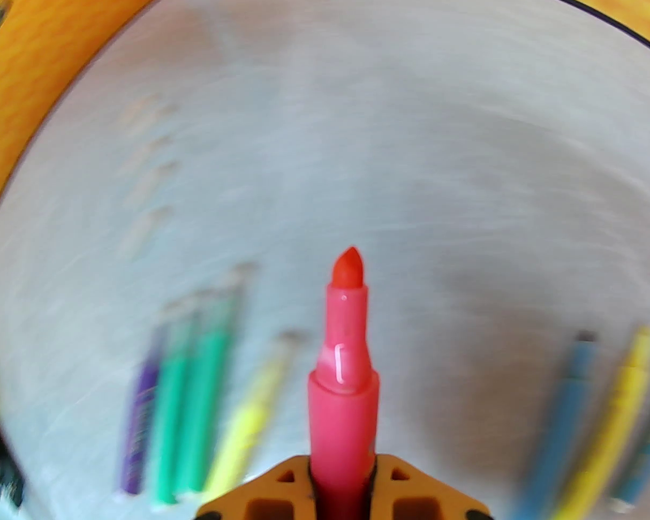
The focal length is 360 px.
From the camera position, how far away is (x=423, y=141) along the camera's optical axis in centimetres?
20.3

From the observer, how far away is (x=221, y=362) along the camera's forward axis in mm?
180

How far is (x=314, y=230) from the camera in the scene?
199 millimetres

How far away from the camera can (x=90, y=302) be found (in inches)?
8.84

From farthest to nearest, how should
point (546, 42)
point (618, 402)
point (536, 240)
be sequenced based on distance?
point (546, 42), point (536, 240), point (618, 402)

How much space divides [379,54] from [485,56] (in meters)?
0.083

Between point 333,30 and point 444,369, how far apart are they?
279 mm

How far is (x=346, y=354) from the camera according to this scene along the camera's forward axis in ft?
0.209

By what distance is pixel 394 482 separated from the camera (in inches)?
2.77

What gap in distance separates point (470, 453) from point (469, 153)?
0.163 m

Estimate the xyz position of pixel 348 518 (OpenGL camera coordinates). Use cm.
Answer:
(0.5, -5.9, -6.6)

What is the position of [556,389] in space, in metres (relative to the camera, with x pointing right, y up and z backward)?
(0.114, -0.061, -0.140)

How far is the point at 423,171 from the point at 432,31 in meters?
0.150

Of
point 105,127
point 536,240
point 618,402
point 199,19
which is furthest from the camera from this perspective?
point 199,19

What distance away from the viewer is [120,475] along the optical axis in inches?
6.80

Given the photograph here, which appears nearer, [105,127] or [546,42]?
[546,42]

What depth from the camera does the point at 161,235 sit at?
226mm

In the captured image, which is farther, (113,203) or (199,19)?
(199,19)

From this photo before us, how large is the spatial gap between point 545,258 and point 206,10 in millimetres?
456

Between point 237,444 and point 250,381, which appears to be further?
point 250,381

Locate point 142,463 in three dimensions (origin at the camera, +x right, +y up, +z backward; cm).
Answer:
(-11.6, -12.4, -17.3)

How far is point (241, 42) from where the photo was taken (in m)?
0.291

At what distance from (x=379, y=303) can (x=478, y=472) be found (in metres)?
0.099
